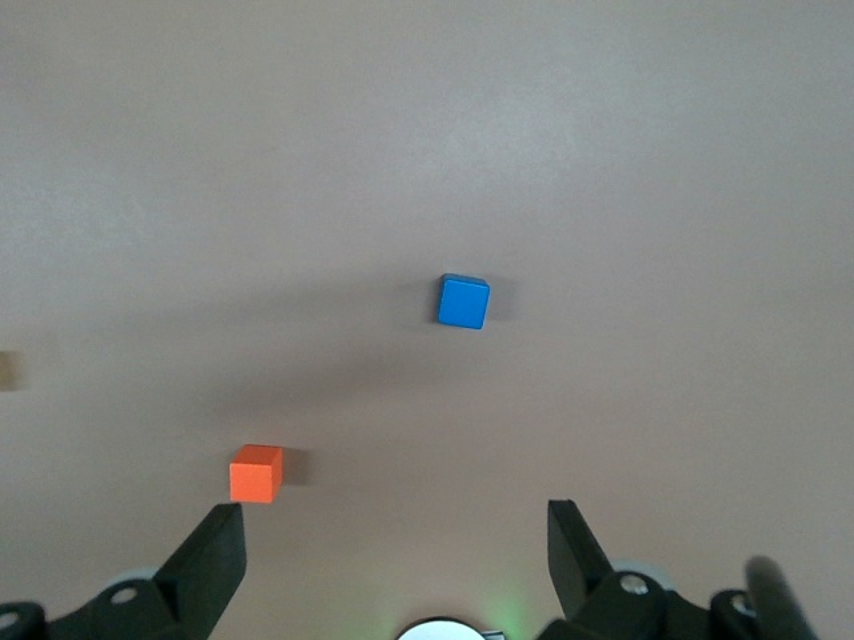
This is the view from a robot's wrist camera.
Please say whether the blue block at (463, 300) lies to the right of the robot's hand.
Yes.
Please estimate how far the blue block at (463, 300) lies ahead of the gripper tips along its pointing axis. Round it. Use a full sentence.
The along-axis distance from the fingertips to the blue block at (463, 300) works out to 40 cm.
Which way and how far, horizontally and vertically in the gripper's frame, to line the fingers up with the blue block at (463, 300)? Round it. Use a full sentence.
The in-plane displacement from the gripper axis to the blue block at (463, 300) amounts to 5 cm to the right and 4 cm up.
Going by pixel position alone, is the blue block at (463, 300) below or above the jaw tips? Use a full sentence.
In the photo, the blue block at (463, 300) is above the jaw tips.
